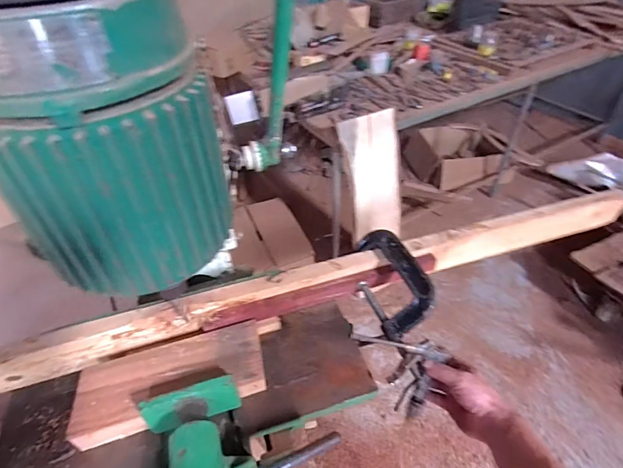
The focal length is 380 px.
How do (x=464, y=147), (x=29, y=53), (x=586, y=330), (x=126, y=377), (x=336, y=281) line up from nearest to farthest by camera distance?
(x=29, y=53), (x=126, y=377), (x=336, y=281), (x=586, y=330), (x=464, y=147)

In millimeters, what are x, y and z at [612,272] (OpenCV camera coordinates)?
(1199, 153, 1508)

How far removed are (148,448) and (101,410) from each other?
0.080 m

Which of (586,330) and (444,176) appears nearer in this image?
(586,330)

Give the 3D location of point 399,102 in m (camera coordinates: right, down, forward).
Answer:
(0.343, -0.508, 1.468)

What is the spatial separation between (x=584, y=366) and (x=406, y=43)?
62.60 inches

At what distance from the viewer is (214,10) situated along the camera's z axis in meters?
2.300

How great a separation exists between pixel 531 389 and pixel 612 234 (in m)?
0.858

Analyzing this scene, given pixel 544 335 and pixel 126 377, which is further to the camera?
pixel 544 335

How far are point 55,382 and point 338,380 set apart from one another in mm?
431

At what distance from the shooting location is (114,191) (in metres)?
0.294

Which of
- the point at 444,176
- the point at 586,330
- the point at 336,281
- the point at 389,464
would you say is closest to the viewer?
the point at 336,281

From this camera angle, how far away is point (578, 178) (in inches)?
78.50

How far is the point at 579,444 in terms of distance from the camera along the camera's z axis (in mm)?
1268

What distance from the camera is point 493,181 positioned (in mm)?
2102

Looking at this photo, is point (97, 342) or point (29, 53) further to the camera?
point (97, 342)

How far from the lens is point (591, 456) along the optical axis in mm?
1243

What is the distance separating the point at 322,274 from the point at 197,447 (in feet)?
1.027

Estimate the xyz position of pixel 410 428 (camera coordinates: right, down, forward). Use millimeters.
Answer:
(347, 682, 1323)

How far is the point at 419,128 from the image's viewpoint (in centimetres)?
239.2

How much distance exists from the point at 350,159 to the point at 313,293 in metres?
0.836

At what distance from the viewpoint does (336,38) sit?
1.718m

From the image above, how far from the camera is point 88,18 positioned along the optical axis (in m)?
0.239
